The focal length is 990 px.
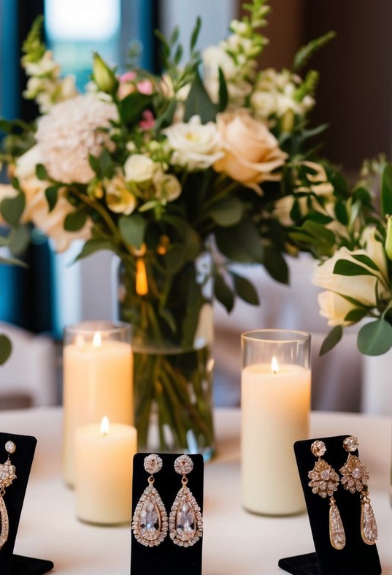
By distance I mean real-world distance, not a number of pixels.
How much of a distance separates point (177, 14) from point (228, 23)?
36 centimetres

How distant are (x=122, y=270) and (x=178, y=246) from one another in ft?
0.39

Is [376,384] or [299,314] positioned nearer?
[376,384]

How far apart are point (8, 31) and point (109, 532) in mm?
3376

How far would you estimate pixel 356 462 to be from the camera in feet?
3.47

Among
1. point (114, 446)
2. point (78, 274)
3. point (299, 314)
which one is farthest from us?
point (78, 274)

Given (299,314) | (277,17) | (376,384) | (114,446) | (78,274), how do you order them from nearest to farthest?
(114,446), (376,384), (299,314), (78,274), (277,17)

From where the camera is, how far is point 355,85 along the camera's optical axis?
16.3 feet

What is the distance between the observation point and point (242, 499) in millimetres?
1304

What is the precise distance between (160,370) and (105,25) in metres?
3.45

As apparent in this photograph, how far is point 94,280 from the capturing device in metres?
3.82

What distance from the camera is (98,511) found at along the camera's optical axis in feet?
4.03

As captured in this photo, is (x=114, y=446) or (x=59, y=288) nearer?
(x=114, y=446)

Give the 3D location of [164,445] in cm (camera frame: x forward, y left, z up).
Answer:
(147, 5, -23)

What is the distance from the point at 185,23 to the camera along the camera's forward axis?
187 inches

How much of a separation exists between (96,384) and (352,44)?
395 centimetres

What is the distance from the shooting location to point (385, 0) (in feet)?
15.8

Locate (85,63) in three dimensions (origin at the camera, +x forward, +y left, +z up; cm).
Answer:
(454, 50, 101)

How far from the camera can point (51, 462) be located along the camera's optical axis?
151cm

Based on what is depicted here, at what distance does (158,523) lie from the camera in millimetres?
996

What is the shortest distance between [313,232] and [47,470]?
0.53 m

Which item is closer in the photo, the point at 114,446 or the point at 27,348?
the point at 114,446

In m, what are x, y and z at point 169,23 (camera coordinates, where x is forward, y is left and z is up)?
(4.83, 0.13, 1.26)
